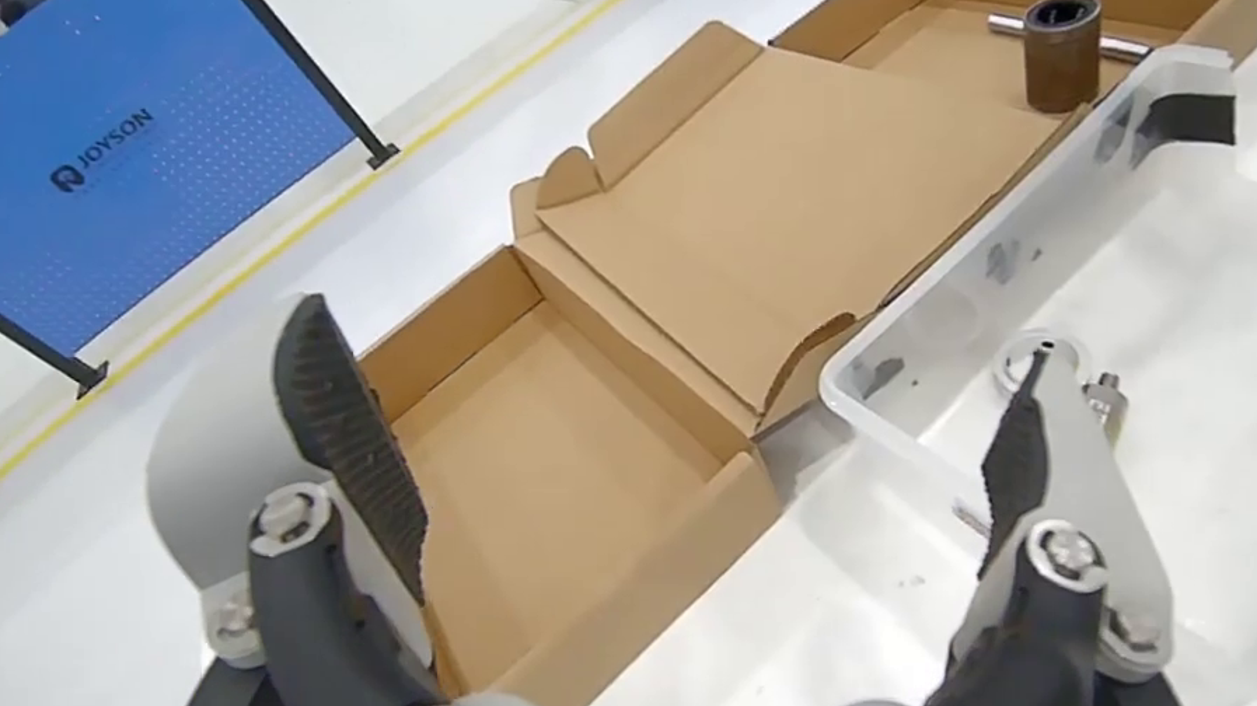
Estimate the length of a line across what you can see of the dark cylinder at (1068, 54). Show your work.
Physical size ≈ 5.0 cm
Edge pixels: (1025, 54), (1099, 54)
Apparent size = 1099 - 1025 = 74 px
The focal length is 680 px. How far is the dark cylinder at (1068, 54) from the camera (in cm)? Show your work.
Distance = focal length · physical size / apparent size = 680 · 5.0 / 74 = 45.9 cm
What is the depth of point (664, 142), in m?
0.598
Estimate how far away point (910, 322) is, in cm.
33.1
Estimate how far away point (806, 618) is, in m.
0.338
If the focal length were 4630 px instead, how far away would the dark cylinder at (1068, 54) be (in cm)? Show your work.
Distance = focal length · physical size / apparent size = 4630 · 5.0 / 74 = 312.8 cm
